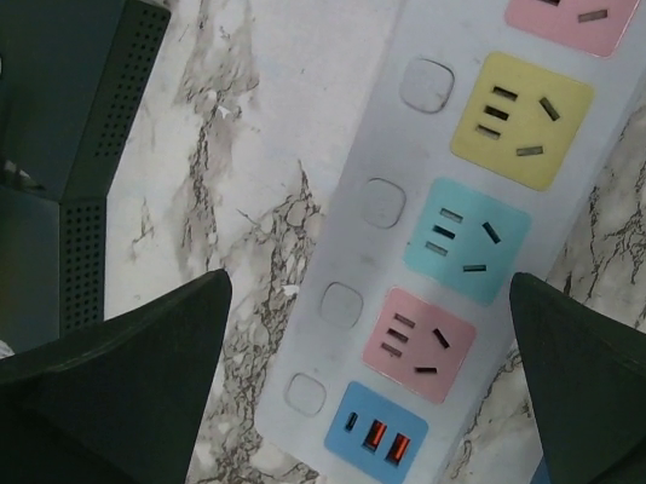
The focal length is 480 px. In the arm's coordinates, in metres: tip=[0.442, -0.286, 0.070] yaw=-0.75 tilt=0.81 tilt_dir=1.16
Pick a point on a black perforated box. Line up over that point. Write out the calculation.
Black perforated box: at (73, 145)
Where the gripper would land: (390, 271)
Gap right in the picture ≈ -0.153 m
Gap up in the picture ≈ 0.047 m
Picture right, in the arm's axes = (cos(yaw), sin(yaw)) = (cos(-0.75), sin(-0.75)) = (0.732, -0.682)
Picture up, in the arm's axes = (-sin(yaw), cos(yaw)) = (0.682, 0.732)
Move = gap right * picture right + gap up * picture up = -0.153 * (0.732, -0.682) + 0.047 * (0.682, 0.732) = (-0.080, 0.139) m
Goal = tip + move = (0.442, -0.286) + (-0.080, 0.139) = (0.362, -0.147) m
Distance to move = sqrt((-0.080)^2 + 0.139^2) = 0.160 m
Lined up already (within 0.02 m)? 0.160 >= 0.02, so no
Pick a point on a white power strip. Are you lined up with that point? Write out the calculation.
White power strip: at (399, 230)
Where the gripper would land: (390, 271)
Gap right in the picture ≈ 0.004 m
Gap up in the picture ≈ 0.015 m
Picture right, in the arm's axes = (cos(yaw), sin(yaw)) = (cos(-0.75), sin(-0.75)) = (0.732, -0.682)
Picture up, in the arm's axes = (-sin(yaw), cos(yaw)) = (0.682, 0.732)
Move = gap right * picture right + gap up * picture up = 0.004 * (0.732, -0.682) + 0.015 * (0.682, 0.732) = (0.013, 0.008) m
Goal = tip + move = (0.442, -0.286) + (0.013, 0.008) = (0.455, -0.278) m
Distance to move = sqrt(0.013^2 + 0.008^2) = 0.015 m
Lined up (within 0.02 m)? 0.015 < 0.02, so yes
